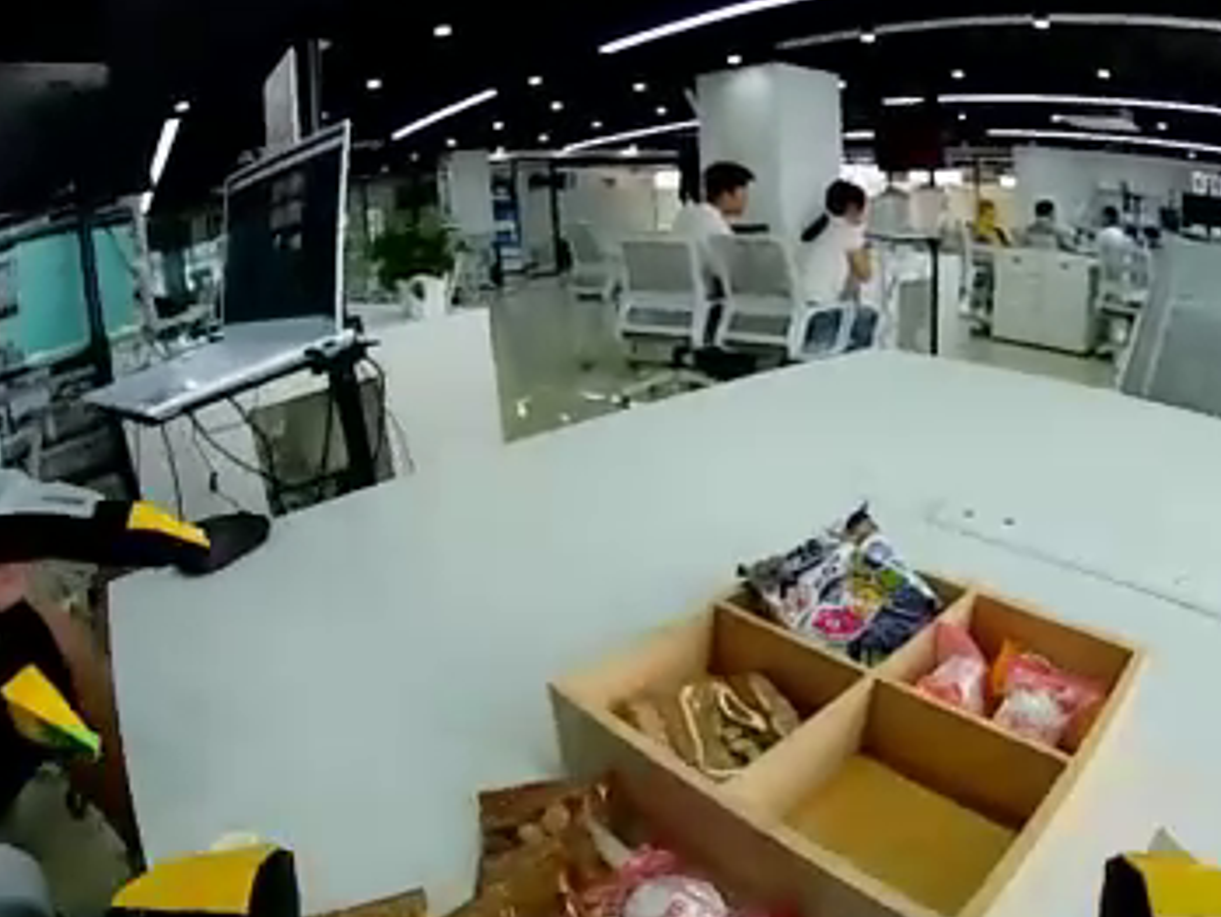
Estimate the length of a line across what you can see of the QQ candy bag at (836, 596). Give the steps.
Physical size: about 6.6 cm
Edges: (794, 633), (889, 550)
Size in the image = sqrt((889 - 794)^2 + (633 - 550)^2) = 126 px
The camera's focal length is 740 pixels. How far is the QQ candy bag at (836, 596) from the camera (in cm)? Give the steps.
Depth = focal length * physical size / size in the image = 740 * 6.6 / 126 = 38.8 cm
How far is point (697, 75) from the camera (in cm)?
501.7
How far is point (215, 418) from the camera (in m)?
1.586
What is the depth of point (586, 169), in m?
5.336
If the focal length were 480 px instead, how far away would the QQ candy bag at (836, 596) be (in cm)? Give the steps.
Depth = focal length * physical size / size in the image = 480 * 6.6 / 126 = 25.1 cm
